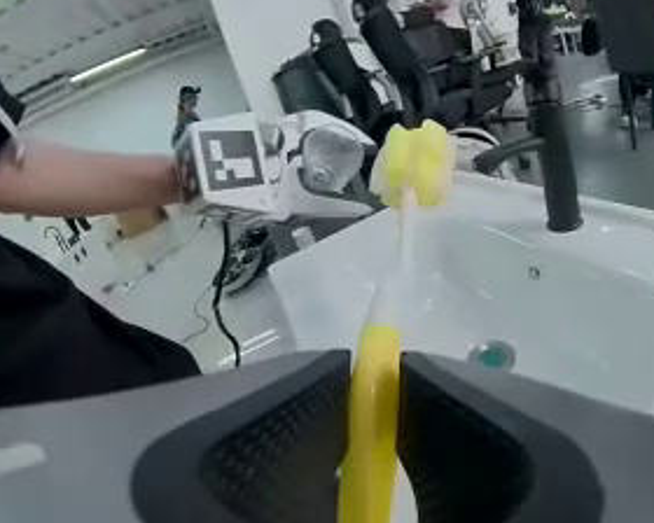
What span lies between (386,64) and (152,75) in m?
3.987

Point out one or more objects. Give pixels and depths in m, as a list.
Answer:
- drain (494, 353): 0.409 m
- brush (374, 442): 0.109 m

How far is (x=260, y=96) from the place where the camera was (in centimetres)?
275.8

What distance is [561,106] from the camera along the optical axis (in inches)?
11.70

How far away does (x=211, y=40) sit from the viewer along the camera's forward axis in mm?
4174

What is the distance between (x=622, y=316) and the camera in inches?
10.59

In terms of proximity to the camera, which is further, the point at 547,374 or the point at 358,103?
the point at 358,103

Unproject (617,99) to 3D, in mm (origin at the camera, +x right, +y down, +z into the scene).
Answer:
(2218, -1152, 1941)

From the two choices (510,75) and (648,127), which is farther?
(510,75)

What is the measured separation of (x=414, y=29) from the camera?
2239 millimetres

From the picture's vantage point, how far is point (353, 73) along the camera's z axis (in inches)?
74.24

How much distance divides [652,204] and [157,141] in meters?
5.002

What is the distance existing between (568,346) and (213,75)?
16.563 feet

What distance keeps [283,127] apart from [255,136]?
4.2cm

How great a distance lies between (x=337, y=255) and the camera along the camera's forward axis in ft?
1.809

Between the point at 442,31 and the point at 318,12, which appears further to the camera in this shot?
the point at 318,12

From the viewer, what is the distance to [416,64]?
1.398 m

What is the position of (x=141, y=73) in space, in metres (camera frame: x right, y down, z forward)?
(-2.588, -2.385, 4.090)
